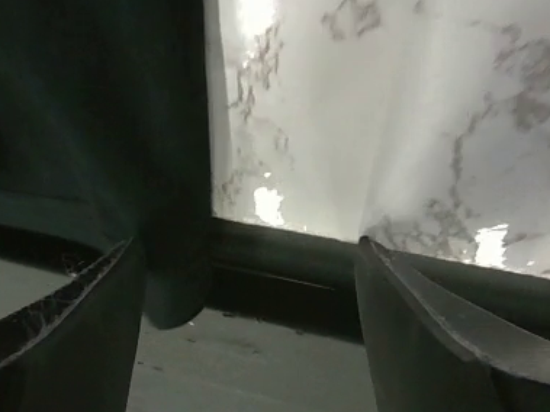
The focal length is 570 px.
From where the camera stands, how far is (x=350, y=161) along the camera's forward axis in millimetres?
137

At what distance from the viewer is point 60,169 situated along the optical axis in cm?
16.2

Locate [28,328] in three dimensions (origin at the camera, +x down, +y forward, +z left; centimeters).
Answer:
(1.9, 8.9, 3.9)

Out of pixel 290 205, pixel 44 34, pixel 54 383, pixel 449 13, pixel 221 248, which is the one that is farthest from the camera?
pixel 221 248

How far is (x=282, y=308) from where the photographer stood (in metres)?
0.177

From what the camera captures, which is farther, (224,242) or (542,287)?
(224,242)

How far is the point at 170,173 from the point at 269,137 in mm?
27

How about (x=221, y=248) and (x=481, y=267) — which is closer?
(x=481, y=267)

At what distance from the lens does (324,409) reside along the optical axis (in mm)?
193

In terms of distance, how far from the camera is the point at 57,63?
133 millimetres

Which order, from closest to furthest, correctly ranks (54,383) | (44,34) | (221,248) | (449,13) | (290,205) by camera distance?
(54,383) < (449,13) < (44,34) < (290,205) < (221,248)

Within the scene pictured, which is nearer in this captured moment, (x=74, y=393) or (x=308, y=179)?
(x=74, y=393)

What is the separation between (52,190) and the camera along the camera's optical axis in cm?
17.1

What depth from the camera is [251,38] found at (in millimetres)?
125

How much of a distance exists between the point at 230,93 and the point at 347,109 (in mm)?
29

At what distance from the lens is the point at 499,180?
0.418 ft

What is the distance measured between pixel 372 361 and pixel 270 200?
0.157 feet

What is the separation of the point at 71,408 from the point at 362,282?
7.5cm

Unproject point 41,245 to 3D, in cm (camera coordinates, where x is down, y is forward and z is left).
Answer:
(1.4, 19.8, 8.2)

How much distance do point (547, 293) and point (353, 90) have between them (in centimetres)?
7.1

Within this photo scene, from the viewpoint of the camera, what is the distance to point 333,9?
11.6 cm

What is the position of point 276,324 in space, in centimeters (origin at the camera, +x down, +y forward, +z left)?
(3.7, 17.9, 0.0)

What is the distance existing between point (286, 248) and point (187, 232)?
28mm
